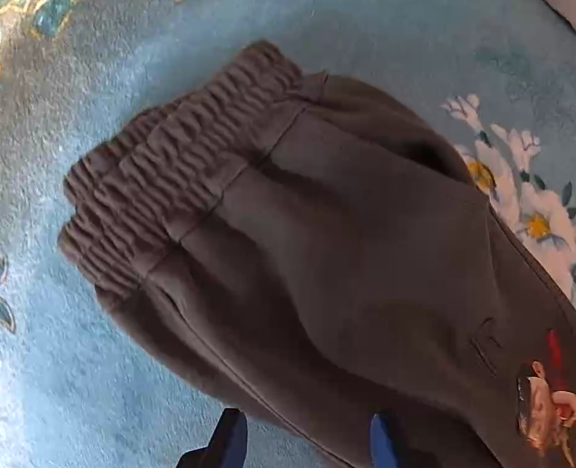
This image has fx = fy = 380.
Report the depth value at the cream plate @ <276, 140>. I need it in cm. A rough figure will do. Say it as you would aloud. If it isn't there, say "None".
None
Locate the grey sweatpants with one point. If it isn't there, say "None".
<348, 267>
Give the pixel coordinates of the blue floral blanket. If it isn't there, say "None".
<51, 366>
